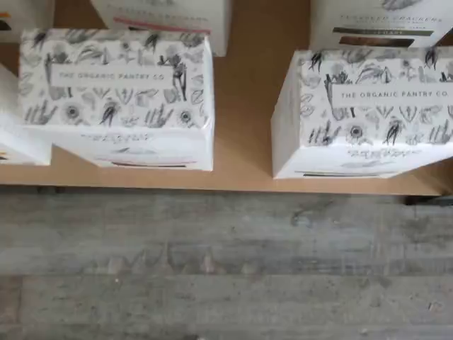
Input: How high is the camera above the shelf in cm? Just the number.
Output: 44.8
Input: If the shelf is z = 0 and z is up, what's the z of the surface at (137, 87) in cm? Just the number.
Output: 18.6
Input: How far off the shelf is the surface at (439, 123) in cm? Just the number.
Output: 18.6
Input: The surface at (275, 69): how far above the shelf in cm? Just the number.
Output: 0.0
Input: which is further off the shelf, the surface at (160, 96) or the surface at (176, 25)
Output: surface at (160, 96)
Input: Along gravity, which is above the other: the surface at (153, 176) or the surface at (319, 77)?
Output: surface at (319, 77)
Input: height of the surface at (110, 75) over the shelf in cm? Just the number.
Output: 18.6
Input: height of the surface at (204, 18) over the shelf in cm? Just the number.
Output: 8.3
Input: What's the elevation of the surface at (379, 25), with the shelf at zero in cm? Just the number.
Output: 6.9
